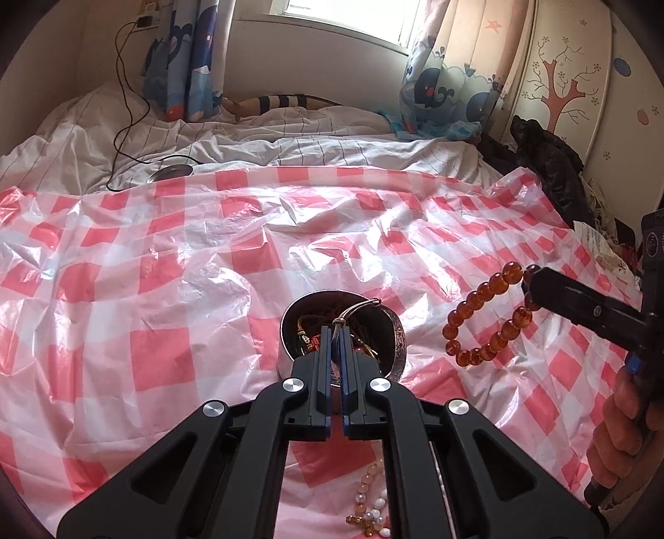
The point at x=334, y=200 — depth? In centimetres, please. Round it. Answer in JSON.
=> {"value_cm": 42}
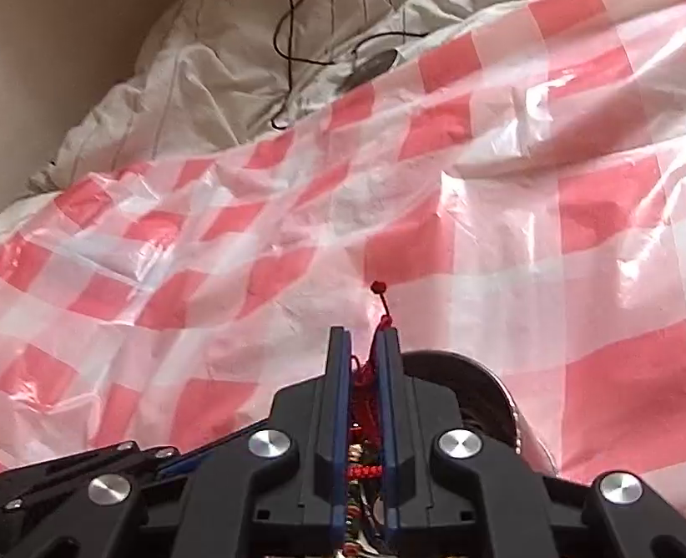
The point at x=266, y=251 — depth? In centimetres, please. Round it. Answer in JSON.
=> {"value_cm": 39}
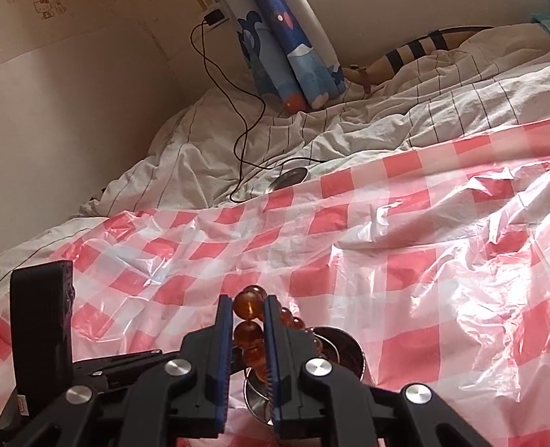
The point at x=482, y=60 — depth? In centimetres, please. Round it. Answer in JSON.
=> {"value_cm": 58}
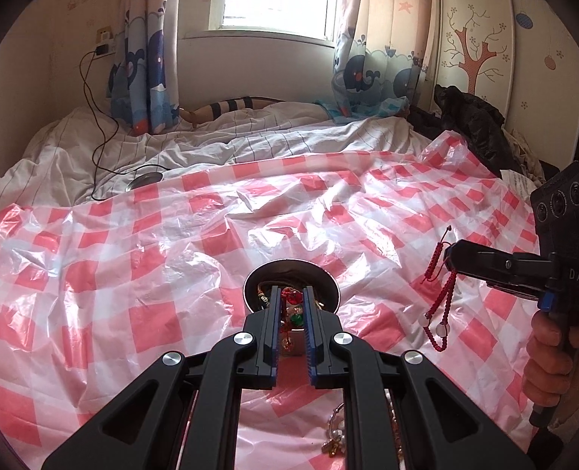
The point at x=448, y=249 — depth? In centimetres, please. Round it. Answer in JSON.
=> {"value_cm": 12}
